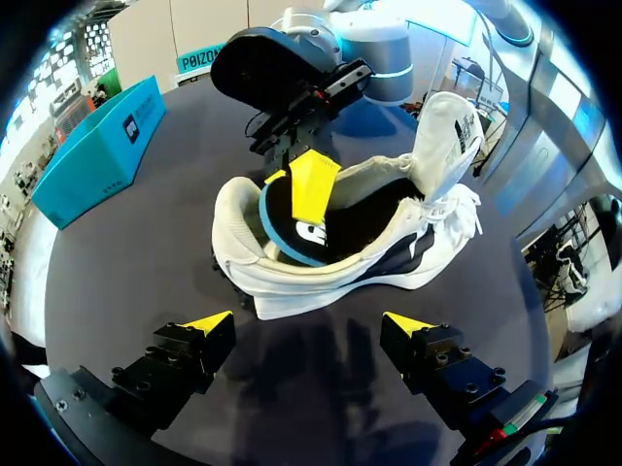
What depth would a depth sensor at the camera report for the blue-edged insole seen at column 293, row 228? Use a full sentence. Answer: The distance between the lens and the blue-edged insole seen at column 293, row 228 is 113 mm.
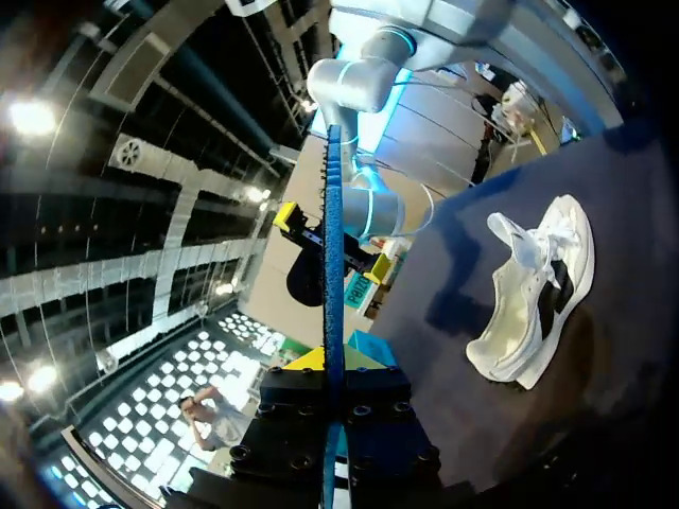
What depth would a depth sensor at the camera report for the insole seen at column 334, row 234? Use a full sentence. Answer: The distance between the lens and the insole seen at column 334, row 234 is 91 mm.
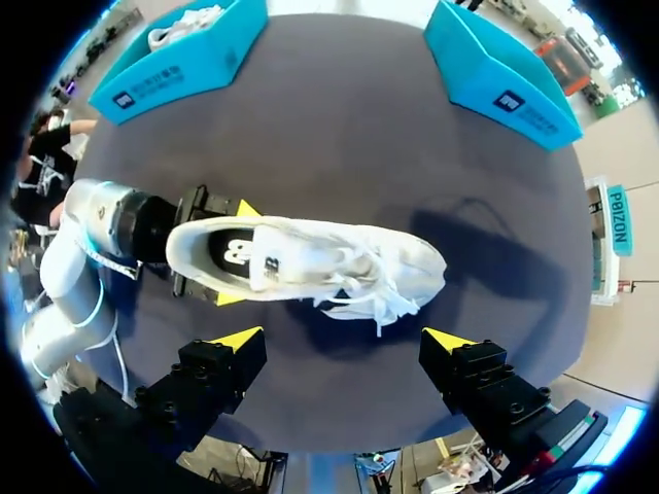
What depth would a depth sensor at the camera report for the shoe seen at column 310, row 263? Use a full sentence. Answer: The distance between the lens and the shoe seen at column 310, row 263 is 173 mm.
